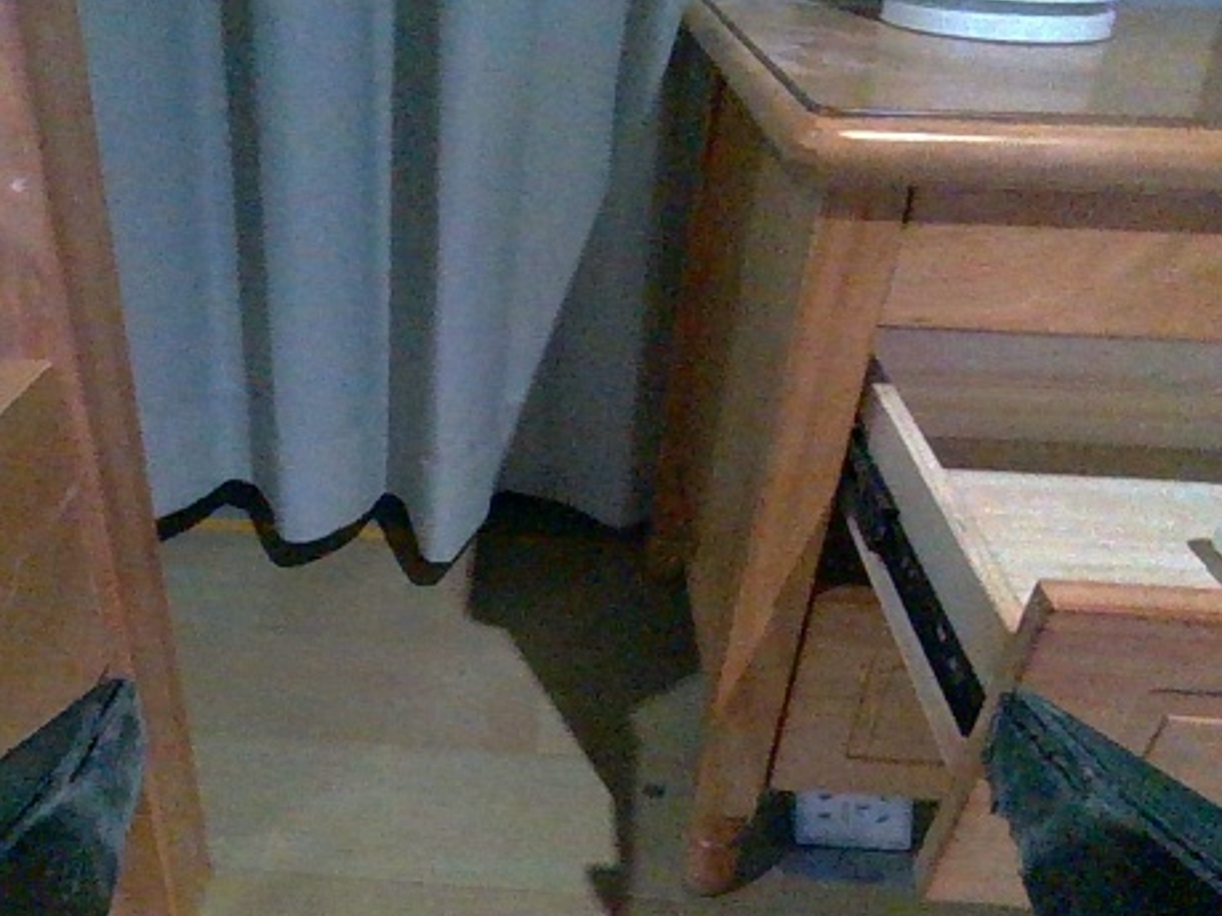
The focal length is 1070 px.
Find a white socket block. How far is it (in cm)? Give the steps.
Pixel: (866, 821)
Endpoints: (794, 817), (911, 824)
Apparent size = √((911 - 794)² + (824 - 817)²) = 117 px
Actual size ≈ 7.9 cm
Distance = focal length · actual size / apparent size = 1070 · 7.9 / 117 = 72.2 cm
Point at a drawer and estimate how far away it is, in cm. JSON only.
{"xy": [1079, 587], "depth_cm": 31.2}
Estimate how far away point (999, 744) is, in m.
0.101
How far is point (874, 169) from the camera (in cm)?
44.0
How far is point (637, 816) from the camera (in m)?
0.744
